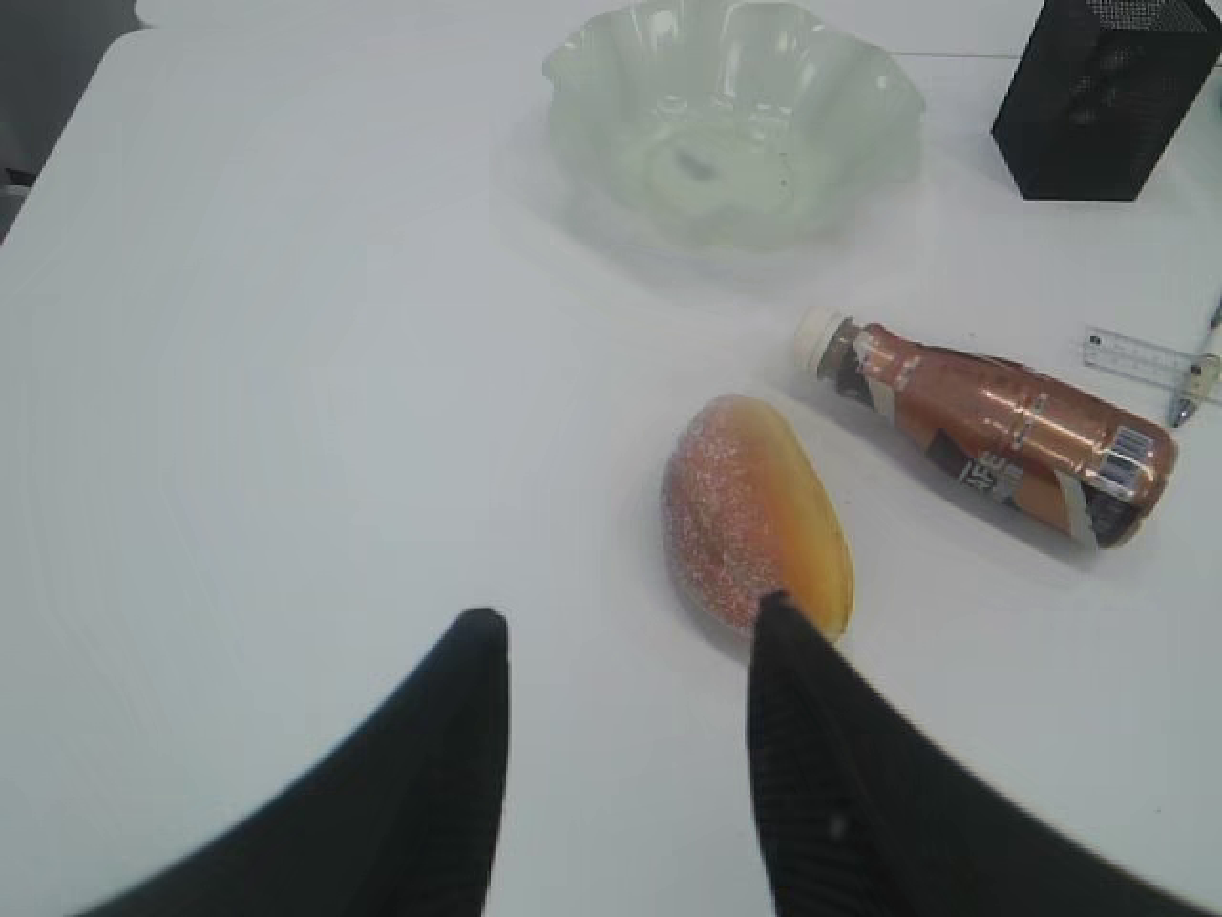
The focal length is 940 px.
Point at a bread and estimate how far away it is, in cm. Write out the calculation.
Pixel: (749, 537)
Opposite edges: (663, 517), (837, 517)
Size in the image = 837 − 663 = 174 px
Real size ≈ 6.8 cm
Distance from the camera = focal length × real size / size in the image = 940 × 6.8 / 174 = 36.7 cm
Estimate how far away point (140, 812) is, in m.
0.33
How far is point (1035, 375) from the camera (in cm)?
41.1
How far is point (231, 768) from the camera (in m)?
0.34
